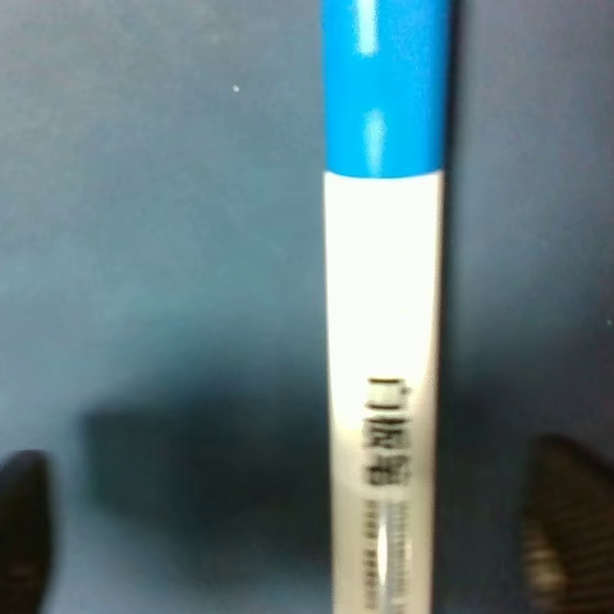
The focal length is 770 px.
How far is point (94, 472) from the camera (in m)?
0.137
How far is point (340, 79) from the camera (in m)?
0.102
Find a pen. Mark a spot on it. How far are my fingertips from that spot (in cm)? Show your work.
Where the fingertips would meet: pixel (278, 501), depth ~ 12.4 cm
Pen: pixel (384, 320), depth ~ 11.1 cm
Ahead = object depth - fingertip depth = 11.1 - 12.4 = -1.3 cm
Right of the fingertips ~ 1.5 cm
Down from the fingertips ~ -2.9 cm
Distance = sqrt(ahead**2 + right**2 + down**2) = sqrt((-1.3)**2 + 1.5**2 + (-2.9)**2) = 3.5 cm
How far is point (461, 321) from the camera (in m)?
0.124
